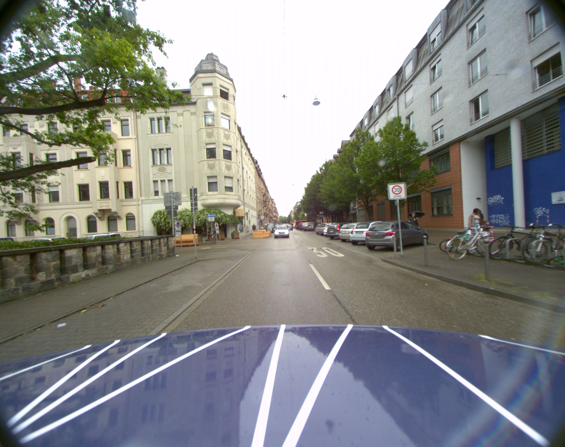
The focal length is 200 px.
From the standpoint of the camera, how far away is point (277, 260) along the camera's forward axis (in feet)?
30.7

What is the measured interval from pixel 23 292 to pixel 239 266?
18.1ft

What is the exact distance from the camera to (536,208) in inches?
453

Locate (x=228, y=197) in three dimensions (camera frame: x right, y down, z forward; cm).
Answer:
(-621, -317, 2235)

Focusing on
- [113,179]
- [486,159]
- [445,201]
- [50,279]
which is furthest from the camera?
[113,179]

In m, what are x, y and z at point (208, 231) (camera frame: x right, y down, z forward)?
(-8.52, 0.62, 22.59)

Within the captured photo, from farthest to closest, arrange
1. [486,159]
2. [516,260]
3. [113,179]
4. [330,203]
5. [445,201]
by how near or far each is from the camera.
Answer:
[330,203], [113,179], [445,201], [486,159], [516,260]

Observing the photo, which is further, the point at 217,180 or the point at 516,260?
the point at 217,180

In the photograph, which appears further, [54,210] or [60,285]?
[54,210]

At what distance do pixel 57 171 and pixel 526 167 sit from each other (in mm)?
24345

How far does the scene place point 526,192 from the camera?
1204 centimetres

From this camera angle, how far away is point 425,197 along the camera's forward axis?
19538 mm

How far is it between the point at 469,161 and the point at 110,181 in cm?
3409

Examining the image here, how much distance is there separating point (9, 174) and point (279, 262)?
11110mm

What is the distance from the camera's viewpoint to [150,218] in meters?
22.7

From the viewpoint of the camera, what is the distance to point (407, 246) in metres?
11.1

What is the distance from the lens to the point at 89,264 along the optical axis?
6110 mm

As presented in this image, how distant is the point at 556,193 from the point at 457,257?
32.3 feet

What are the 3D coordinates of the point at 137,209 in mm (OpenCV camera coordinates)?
(-16615, -1813, 22617)

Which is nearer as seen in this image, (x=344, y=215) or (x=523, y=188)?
(x=523, y=188)

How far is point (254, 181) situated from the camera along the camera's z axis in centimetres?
4365

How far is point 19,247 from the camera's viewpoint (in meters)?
9.74

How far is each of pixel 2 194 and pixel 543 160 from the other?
26413 millimetres
